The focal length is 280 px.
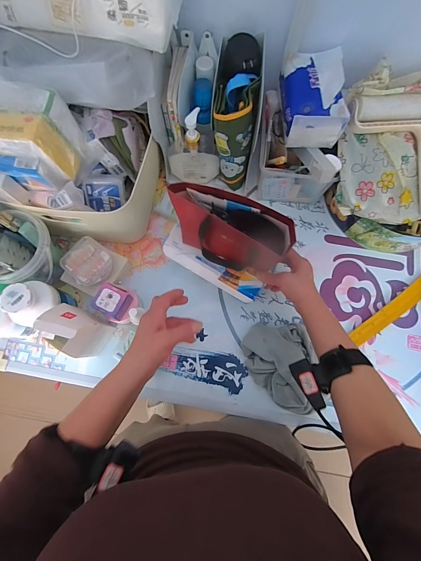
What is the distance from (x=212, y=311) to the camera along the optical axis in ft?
1.785

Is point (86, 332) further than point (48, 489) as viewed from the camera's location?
Yes

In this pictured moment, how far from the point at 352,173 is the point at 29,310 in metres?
0.563

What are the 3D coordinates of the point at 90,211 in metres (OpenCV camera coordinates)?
(-0.192, -0.110, 0.454)

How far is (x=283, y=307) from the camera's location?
0.549 metres

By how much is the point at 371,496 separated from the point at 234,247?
33.3 cm

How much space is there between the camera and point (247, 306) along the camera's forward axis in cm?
54.6

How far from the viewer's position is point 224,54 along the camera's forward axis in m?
0.462

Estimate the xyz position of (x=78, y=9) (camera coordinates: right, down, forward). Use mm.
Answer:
(-172, -352, 369)

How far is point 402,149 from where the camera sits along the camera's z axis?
0.485 meters

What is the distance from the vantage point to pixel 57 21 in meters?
0.387

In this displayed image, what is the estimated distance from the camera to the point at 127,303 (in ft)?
1.564

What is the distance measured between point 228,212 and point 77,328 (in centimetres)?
27.1

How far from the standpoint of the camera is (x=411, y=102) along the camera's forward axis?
0.465 metres

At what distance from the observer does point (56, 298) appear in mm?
452

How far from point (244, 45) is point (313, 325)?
0.451 meters

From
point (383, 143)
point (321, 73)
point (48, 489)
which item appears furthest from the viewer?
point (383, 143)

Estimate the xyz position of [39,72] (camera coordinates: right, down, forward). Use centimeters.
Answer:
(-23.9, -29.1, 39.7)

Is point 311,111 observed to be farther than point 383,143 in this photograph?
No

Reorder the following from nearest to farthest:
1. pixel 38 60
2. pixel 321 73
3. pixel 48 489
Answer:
pixel 48 489
pixel 38 60
pixel 321 73

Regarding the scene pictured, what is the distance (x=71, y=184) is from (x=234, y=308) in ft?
1.123

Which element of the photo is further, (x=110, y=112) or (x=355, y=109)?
(x=355, y=109)

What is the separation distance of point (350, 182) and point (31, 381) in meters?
1.477
